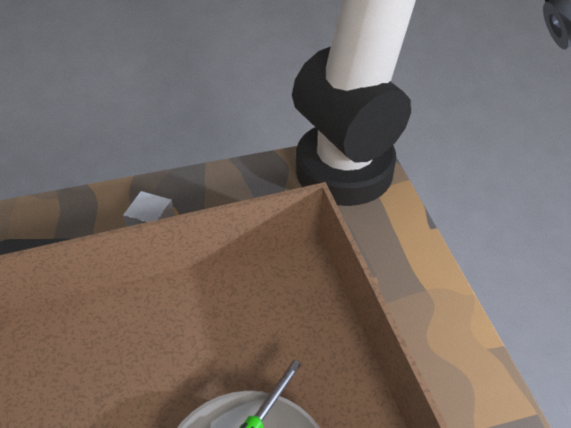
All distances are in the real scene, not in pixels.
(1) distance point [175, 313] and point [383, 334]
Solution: Point [383, 334] lies at a distance from point [175, 313] of about 196mm.
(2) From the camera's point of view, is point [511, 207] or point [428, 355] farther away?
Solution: In terms of distance to the camera, between point [428, 355] and point [511, 207] the larger belongs to point [511, 207].
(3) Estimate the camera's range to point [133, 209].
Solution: The estimated depth of point [133, 209] from the camera is 619mm.
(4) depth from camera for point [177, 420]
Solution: Measured from the camera, point [177, 420] is 507mm away.
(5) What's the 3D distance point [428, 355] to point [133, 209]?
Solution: From point [428, 355] to point [133, 209] it is 317mm.
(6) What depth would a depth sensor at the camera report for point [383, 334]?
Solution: The distance from the camera to point [383, 334] is 507mm.
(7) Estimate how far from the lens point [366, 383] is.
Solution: The range from the camera to point [366, 383] is 528mm.
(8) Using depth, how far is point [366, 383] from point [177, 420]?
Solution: In the real scene, point [366, 383] and point [177, 420] are separated by 162mm, point to point.
